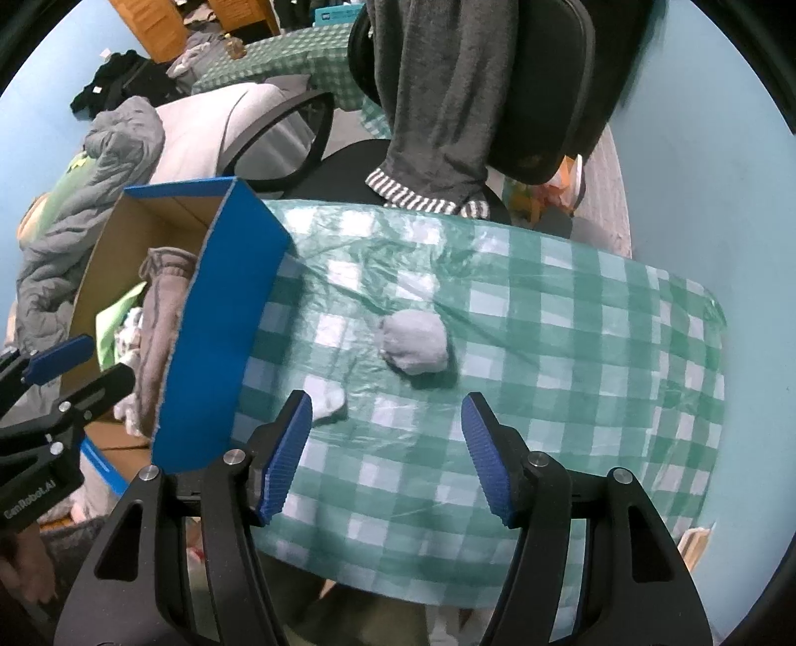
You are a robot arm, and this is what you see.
What's the actual width across the grey balled sock near (413, 337), in millimetres? Return JSON.
Answer:
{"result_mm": 52}
Work out how far the blue box near (217, 218) is from the camera's viewpoint. (Unit: millimetres) Return JSON.
Answer:
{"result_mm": 199}
Between the dark grey garment near (443, 84) and the blue box near (217, 218), what's the distance, in millimetres? Return JSON.
Answer:
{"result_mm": 426}
In this image, which is closer: the dark grey garment near (443, 84) or the grey balled sock near (413, 337)? Return JSON.
Answer:
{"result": "grey balled sock"}
